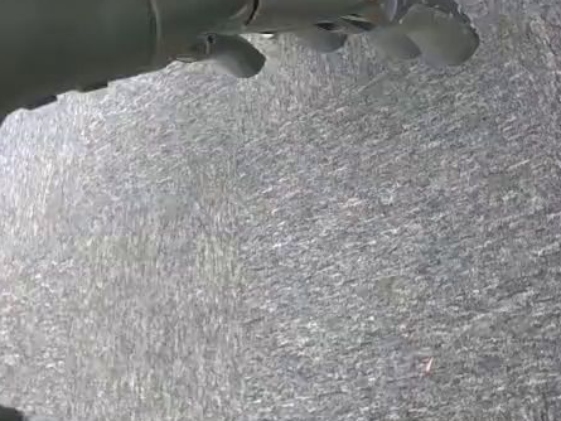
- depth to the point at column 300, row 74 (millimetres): 778
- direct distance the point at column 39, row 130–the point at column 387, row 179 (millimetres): 868
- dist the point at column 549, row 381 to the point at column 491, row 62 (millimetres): 352
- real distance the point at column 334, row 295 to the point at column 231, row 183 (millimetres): 250
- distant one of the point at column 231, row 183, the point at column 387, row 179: point at column 231, row 183
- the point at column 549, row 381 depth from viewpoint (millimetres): 483
